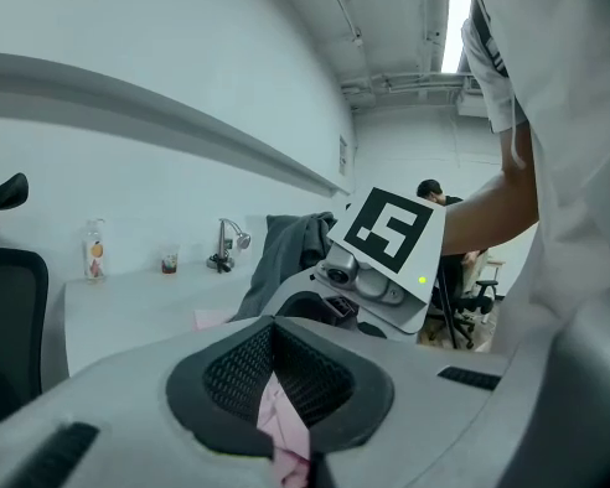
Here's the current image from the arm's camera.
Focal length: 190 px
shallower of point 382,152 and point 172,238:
point 172,238
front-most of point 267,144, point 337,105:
point 267,144
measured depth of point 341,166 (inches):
100
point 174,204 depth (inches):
29
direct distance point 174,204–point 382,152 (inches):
127
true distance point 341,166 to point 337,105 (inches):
33
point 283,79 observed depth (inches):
43
